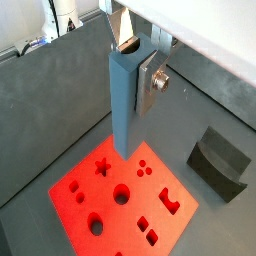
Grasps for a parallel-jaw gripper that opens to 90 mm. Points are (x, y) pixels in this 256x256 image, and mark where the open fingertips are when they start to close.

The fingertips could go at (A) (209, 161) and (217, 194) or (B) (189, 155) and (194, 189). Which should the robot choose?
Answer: A

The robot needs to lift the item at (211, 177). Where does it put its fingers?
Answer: [[200, 176], [209, 156]]

